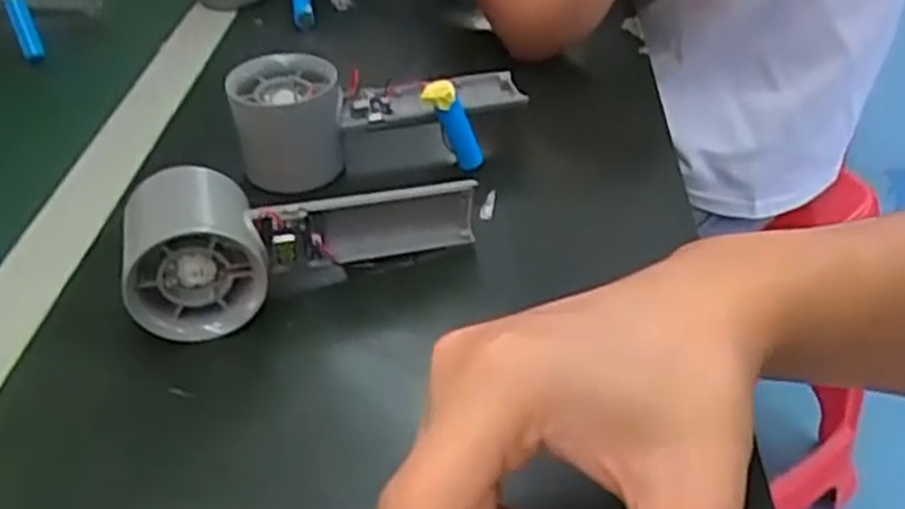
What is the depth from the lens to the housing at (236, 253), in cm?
38.2
